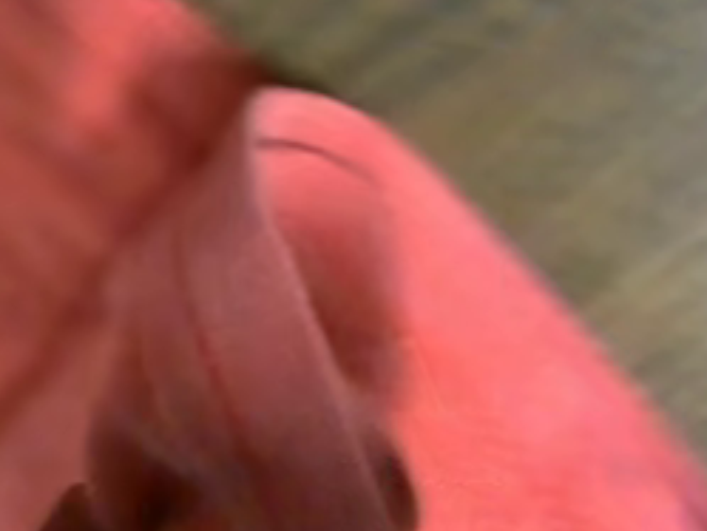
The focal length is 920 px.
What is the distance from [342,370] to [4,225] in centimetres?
4.5

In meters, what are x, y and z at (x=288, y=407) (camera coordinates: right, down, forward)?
(-0.008, 0.016, 0.104)

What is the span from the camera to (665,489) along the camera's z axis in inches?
4.06

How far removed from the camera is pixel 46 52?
10.0 cm

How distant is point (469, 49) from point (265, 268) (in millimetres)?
30

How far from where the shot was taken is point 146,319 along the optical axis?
0.346 ft

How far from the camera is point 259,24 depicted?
0.10 meters

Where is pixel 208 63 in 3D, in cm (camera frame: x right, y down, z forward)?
(-1.5, -2.2, 9.8)

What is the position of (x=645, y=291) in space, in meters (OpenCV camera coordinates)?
(0.027, 0.002, 0.098)

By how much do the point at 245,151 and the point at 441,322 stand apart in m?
0.03

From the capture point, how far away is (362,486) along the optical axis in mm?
108

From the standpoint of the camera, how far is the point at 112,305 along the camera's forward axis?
0.11 meters

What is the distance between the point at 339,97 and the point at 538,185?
0.069 ft

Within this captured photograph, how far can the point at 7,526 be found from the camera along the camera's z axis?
0.404 feet

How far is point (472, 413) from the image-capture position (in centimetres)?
10.4

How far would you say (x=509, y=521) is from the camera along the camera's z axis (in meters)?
0.11

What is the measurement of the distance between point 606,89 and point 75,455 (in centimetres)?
7.5

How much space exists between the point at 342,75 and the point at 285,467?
44mm
